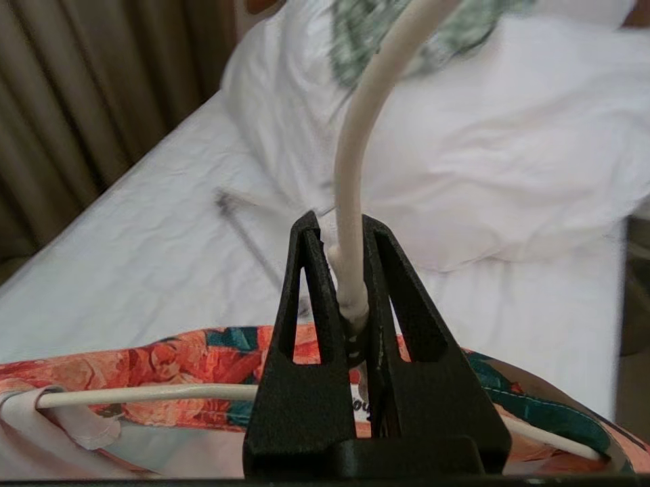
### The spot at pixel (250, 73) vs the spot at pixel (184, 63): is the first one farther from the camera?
nope

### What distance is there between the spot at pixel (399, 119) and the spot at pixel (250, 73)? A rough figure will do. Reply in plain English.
The straight-line distance between the spot at pixel (399, 119) and the spot at pixel (250, 73) is 0.48 metres.

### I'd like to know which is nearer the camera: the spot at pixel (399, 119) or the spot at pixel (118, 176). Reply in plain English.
Of the spot at pixel (399, 119) and the spot at pixel (118, 176), nearest the camera position is the spot at pixel (399, 119).

